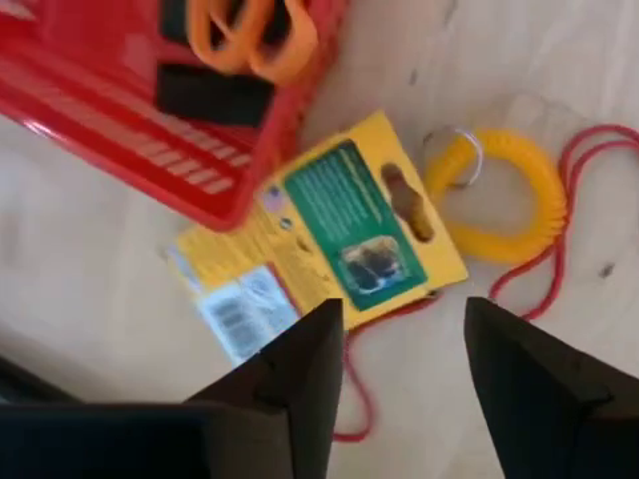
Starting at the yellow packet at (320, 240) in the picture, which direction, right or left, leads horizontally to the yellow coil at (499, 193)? Right
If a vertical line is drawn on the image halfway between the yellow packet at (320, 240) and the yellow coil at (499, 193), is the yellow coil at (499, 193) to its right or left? Right
